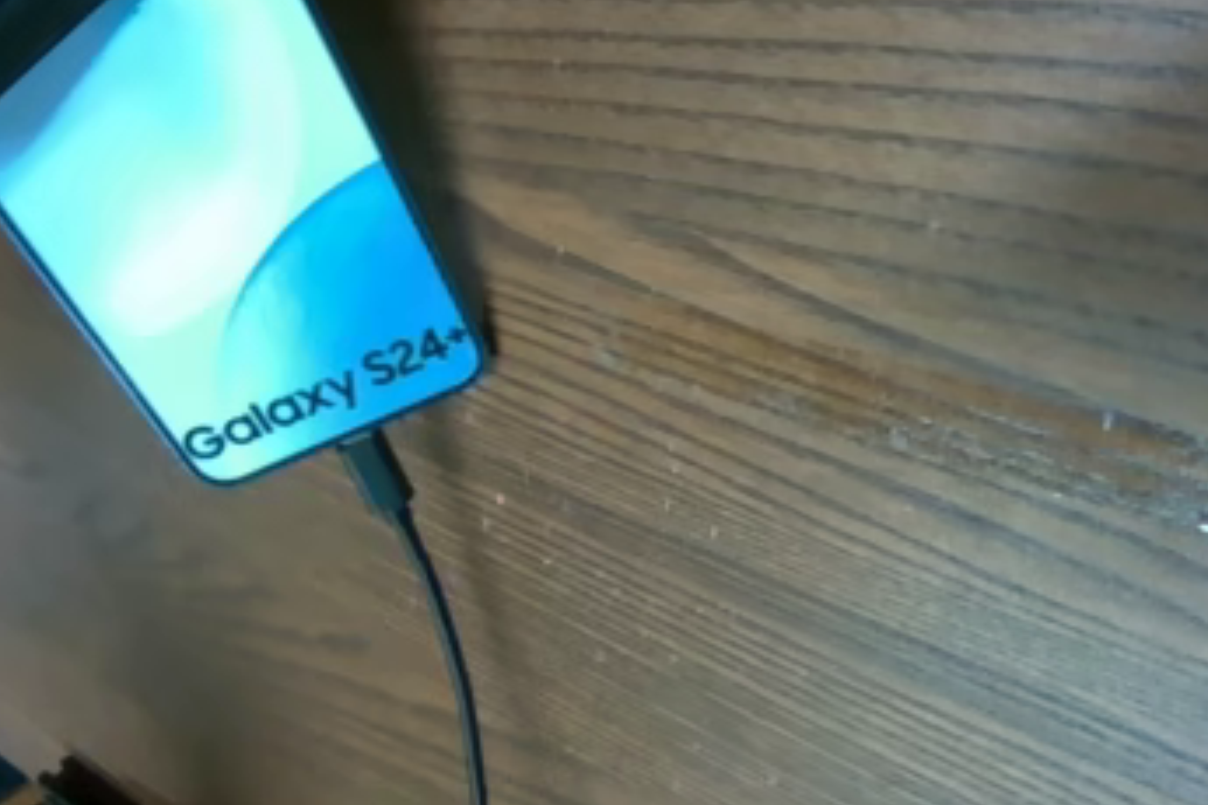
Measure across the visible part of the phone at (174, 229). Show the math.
True size ≈ 7.5 cm
Edges: (54, 293), (370, 127)
Apparent size = √((370 - 54)² + (293 - 127)²) = 357 px
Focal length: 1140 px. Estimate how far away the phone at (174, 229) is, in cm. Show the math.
Distance from the camera = focal length × true size / apparent size = 1140 × 7.5 / 357 = 23.9 cm
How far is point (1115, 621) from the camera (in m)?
0.209
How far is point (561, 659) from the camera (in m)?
0.310
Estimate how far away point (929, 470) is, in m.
0.217
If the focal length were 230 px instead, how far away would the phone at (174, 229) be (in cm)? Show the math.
Distance from the camera = focal length × true size / apparent size = 230 × 7.5 / 357 = 4.8 cm
